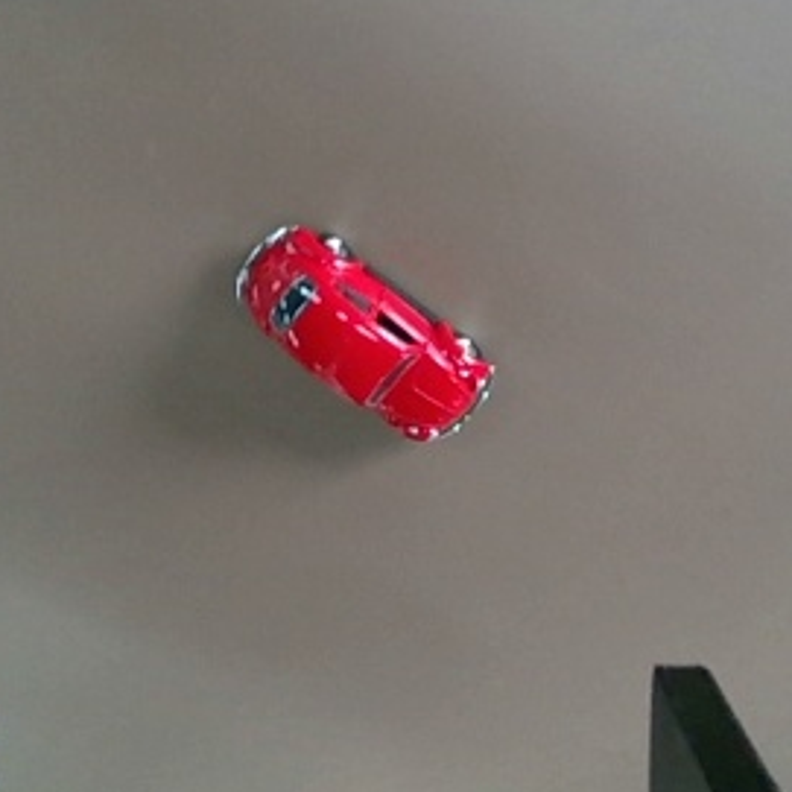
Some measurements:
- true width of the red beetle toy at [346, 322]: 4.7 cm
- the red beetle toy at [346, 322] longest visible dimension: 11.0 cm
